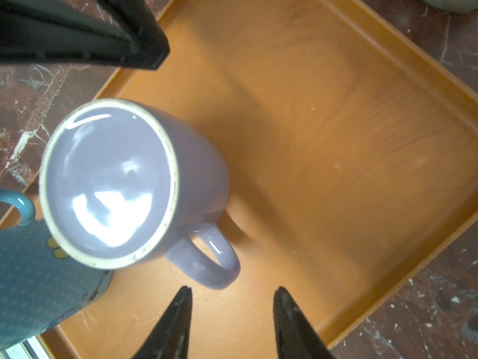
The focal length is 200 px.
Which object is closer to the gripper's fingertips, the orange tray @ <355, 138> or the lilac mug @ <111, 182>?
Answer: the lilac mug
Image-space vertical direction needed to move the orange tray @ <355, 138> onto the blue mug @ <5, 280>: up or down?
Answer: down
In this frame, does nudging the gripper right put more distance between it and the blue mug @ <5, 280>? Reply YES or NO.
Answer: YES
